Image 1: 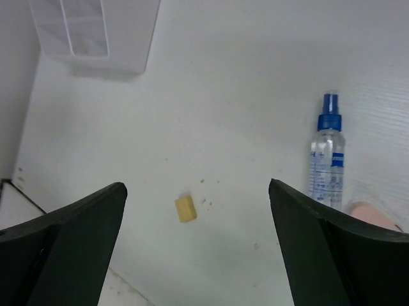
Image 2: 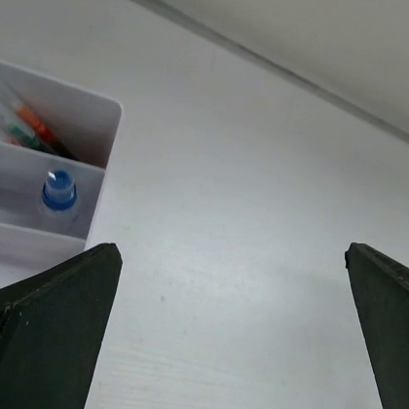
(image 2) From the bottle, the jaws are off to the right as seen in the photo.
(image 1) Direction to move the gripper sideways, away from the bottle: left.
